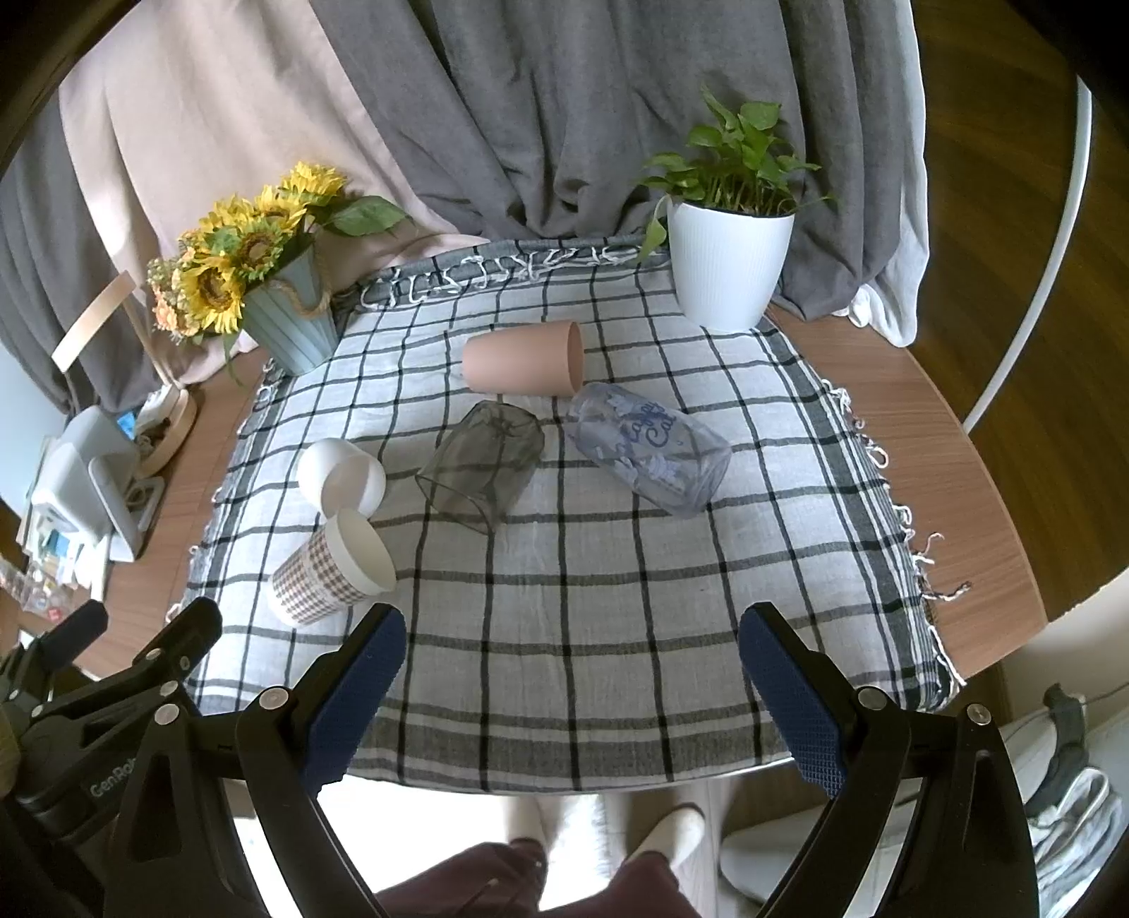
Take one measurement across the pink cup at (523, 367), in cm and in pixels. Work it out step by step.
Actual span: about 6.6 cm
Opposite edges: (523, 325), (523, 395)
Span in pixels = 395 - 325 = 70 px
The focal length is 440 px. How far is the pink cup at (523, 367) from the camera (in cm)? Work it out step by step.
Distance from the camera = focal length * actual span / span in pixels = 440 * 6.6 / 70 = 41.5 cm
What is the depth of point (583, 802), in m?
0.801
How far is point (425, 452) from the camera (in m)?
0.398
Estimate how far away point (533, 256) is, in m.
0.549
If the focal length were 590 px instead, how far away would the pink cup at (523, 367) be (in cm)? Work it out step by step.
Distance from the camera = focal length * actual span / span in pixels = 590 * 6.6 / 70 = 55.6 cm
